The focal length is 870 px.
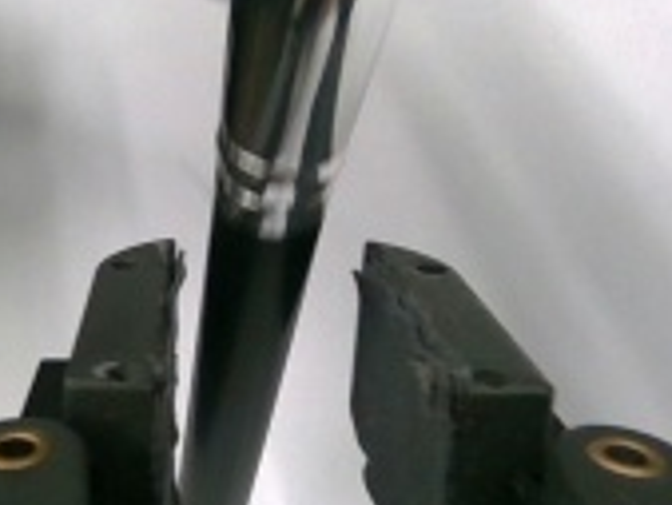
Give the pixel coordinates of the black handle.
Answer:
(240, 367)

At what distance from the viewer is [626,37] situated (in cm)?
25.9

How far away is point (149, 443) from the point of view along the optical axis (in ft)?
0.23

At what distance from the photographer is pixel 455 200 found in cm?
23.0

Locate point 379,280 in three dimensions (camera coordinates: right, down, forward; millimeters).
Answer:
(4, 3, 95)

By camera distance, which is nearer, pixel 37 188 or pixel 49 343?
pixel 49 343

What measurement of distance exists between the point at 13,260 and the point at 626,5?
191mm

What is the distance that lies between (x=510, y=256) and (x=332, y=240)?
4.3cm

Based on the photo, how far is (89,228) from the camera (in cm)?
23.7

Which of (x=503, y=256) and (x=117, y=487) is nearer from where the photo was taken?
(x=117, y=487)

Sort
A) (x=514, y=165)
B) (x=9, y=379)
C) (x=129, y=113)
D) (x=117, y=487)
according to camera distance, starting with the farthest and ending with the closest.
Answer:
1. (x=129, y=113)
2. (x=514, y=165)
3. (x=9, y=379)
4. (x=117, y=487)

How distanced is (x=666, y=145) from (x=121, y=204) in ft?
0.47

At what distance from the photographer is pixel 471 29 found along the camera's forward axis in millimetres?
269

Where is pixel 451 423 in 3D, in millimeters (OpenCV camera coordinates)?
(9, 14, 75)

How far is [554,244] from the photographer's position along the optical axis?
0.22 meters

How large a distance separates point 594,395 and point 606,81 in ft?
0.32

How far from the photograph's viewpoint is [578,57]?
10.08 inches

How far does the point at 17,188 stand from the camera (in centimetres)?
25.0
